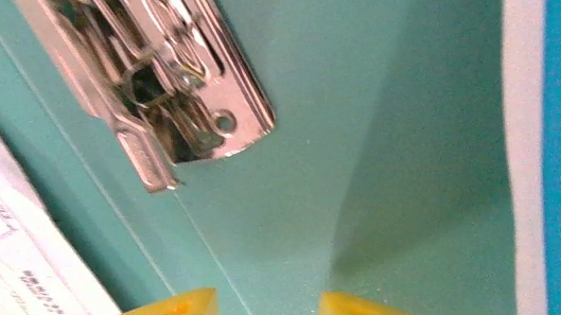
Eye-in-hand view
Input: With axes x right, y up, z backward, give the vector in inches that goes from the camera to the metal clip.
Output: [-0.9, 0.9, -3.0]
